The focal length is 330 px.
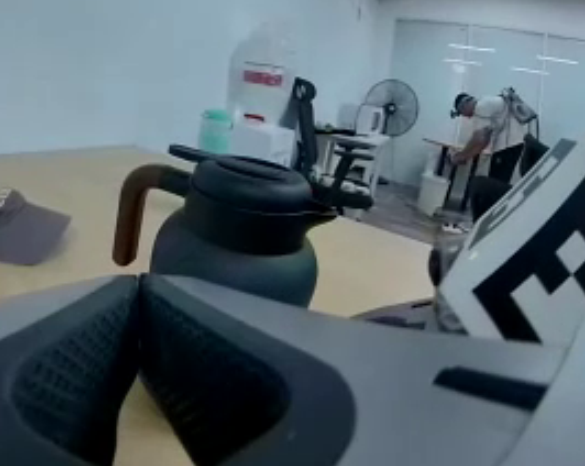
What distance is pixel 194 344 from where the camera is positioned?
0.09 metres

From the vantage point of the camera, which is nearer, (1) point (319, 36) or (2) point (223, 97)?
(2) point (223, 97)

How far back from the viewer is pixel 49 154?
2.585ft

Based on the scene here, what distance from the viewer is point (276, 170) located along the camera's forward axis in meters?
0.28

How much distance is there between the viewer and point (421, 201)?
13.812 feet

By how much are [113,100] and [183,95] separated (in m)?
0.40

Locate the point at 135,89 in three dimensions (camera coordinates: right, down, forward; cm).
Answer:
(-54.9, -51.2, 104.7)

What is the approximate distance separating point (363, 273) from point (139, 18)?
1062 mm

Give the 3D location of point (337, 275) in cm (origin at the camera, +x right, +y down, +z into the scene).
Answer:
(7.9, 7.5, 64.7)

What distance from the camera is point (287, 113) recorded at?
96.52 inches

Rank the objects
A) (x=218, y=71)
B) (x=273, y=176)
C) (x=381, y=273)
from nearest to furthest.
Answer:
(x=273, y=176) < (x=381, y=273) < (x=218, y=71)

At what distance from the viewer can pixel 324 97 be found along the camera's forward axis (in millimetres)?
2972

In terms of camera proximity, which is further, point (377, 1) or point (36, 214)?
point (377, 1)

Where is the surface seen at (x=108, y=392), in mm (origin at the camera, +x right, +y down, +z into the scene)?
(-51, 54, 96)

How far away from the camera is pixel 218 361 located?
0.09 m

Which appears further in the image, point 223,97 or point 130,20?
point 223,97

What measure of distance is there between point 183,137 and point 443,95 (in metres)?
4.14

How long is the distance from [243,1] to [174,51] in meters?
0.60

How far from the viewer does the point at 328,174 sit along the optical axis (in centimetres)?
281.1

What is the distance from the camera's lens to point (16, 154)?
2.311 feet

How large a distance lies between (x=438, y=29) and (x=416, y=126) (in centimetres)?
131.4

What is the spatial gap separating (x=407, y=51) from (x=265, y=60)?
366.0 cm

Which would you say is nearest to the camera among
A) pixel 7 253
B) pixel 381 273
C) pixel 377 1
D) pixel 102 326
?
pixel 102 326
